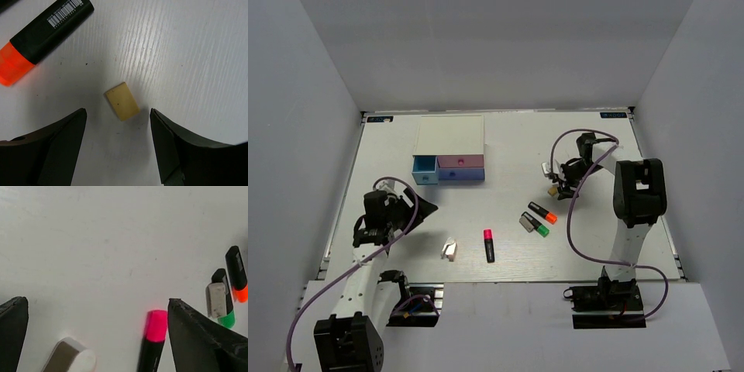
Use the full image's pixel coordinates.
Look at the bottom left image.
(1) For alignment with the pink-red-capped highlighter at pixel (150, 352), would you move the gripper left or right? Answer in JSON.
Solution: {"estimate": "right"}
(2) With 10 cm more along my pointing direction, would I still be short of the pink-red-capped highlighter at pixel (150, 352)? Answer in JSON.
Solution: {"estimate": false}
